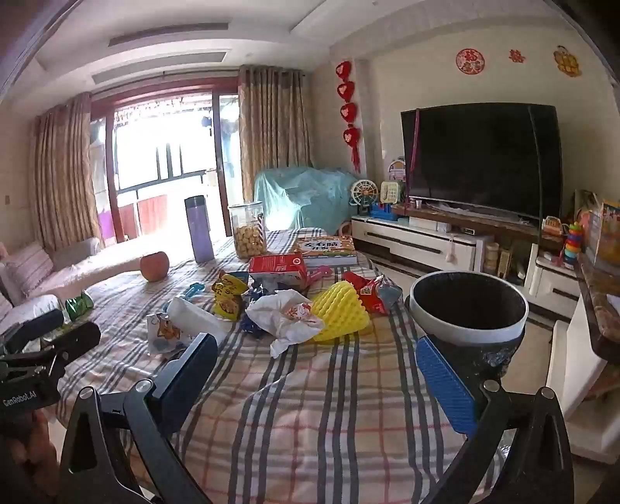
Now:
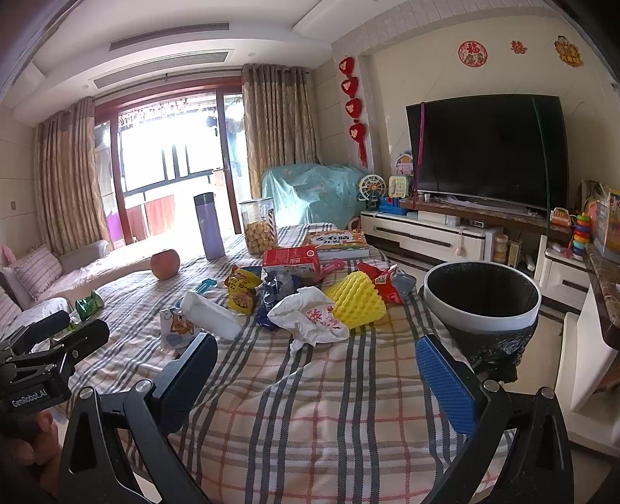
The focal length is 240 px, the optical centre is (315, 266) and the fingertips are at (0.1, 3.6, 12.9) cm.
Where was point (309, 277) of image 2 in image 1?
[295, 284]
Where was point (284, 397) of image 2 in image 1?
[266, 405]
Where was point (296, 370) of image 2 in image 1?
[279, 378]
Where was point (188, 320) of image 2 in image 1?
[174, 326]
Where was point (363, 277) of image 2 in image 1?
[348, 287]
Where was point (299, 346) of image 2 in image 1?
[279, 348]
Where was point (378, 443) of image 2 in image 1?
[357, 453]
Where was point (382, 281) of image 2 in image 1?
[367, 292]
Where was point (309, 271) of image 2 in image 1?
[295, 278]
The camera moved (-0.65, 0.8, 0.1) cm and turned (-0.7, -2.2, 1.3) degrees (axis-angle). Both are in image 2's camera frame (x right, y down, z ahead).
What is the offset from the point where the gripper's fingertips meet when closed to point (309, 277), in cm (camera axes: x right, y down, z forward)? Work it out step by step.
Same point in image 1: (295, 284)
Lens distortion: small
Corrected for the turn = (295, 284) rotated by (0.7, 2.2, -1.3) degrees = (305, 281)
Parallax in x = 305 - 309 = -4 px, too small to triangulate
Estimated depth ≈ 37.3 cm
Right of the camera = (x - centre x) × depth / focal length = (309 - 315) × 37.3 / 240 = -0.9 cm
Down from the camera = (y - centre y) × depth / focal length = (277 - 266) × 37.3 / 240 = 1.7 cm
From the fingertips = (right, down, depth) - fingertips = (-0.9, 1.7, 37.3) - (0.1, 3.6, 12.9) = (-1.0, -1.9, 24.4) cm
Would closing now pinch that exact spot? no
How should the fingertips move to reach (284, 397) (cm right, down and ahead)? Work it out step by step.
Same point in image 1: (266, 405)
Lens distortion: too large to triangulate
Estimated depth ≈ 20.4 cm
Right of the camera ≈ -3.0 cm
Down from the camera ≈ 12.6 cm
From the fingertips = (right, down, depth) - fingertips = (-3.0, 12.6, 20.4) - (0.1, 3.6, 12.9) = (-3.1, 9.0, 7.5) cm
Would closing now pinch that exact spot? no
